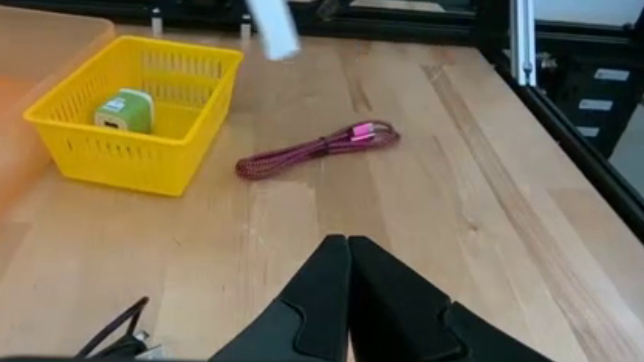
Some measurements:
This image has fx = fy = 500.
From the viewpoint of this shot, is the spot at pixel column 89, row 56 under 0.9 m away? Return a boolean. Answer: True
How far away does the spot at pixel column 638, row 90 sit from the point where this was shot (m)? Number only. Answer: 0.694
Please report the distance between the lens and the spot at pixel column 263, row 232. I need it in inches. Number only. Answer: 12.8
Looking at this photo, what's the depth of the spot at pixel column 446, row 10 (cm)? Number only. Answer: 68.5
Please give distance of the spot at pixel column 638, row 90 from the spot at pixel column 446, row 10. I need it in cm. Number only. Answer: 27.7
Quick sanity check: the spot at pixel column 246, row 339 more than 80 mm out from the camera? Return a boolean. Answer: False
